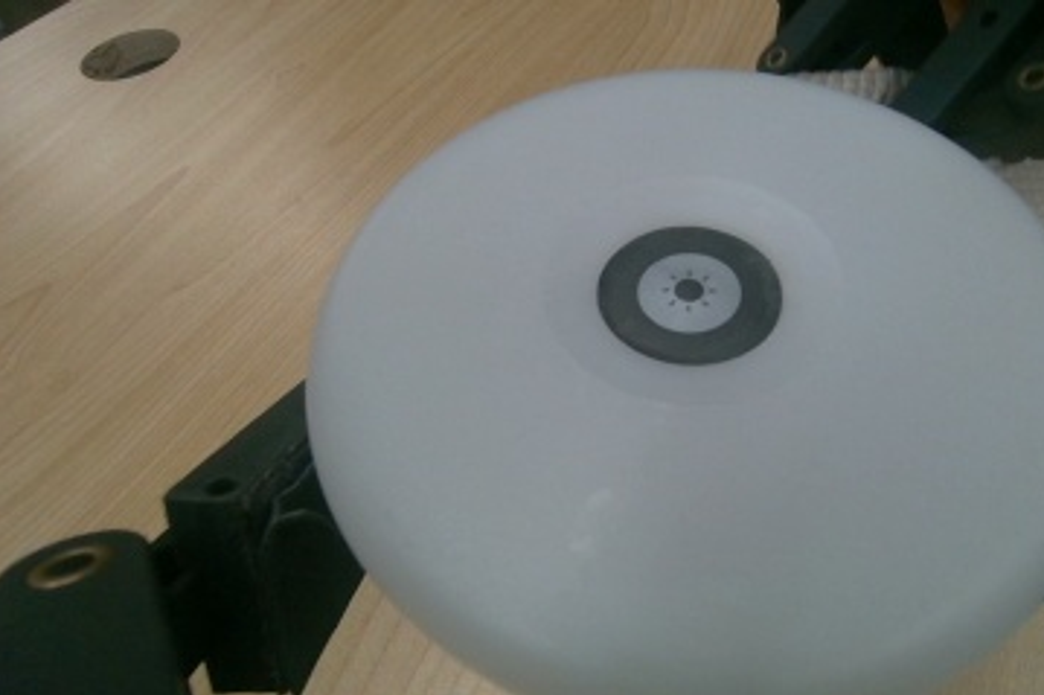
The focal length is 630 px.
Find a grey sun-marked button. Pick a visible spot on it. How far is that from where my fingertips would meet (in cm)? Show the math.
Where the fingertips would meet: at (662, 391), depth ≈ 11.4 cm
Grey sun-marked button: at (687, 283), depth ≈ 6.8 cm
Forward = object depth - fingertip depth = 6.8 - 11.4 = -4.6 cm
Right of the fingertips ≈ -0.1 cm
Down from the fingertips ≈ -1.4 cm
Distance = sqrt(forward^2 + right^2 + down^2) = sqrt((-4.6)^2 + (-0.1)^2 + (-1.4)^2) = 4.8 cm
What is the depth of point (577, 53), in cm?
31.1
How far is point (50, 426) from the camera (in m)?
0.20
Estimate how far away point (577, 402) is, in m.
0.06
